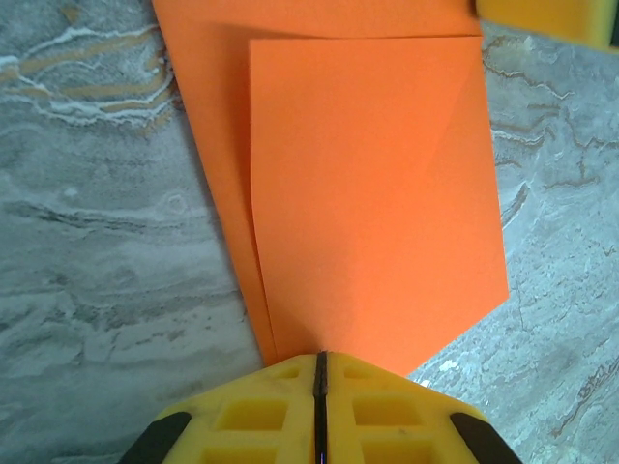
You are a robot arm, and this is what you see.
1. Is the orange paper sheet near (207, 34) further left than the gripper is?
Yep
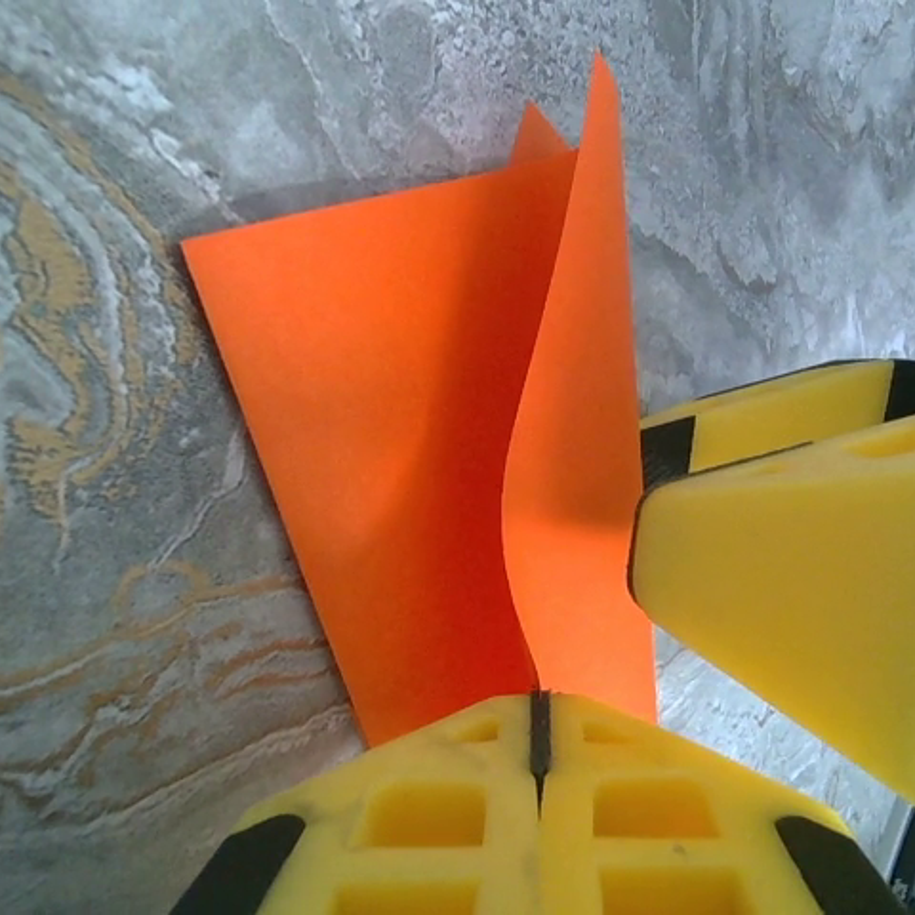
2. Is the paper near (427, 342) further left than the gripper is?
Yep
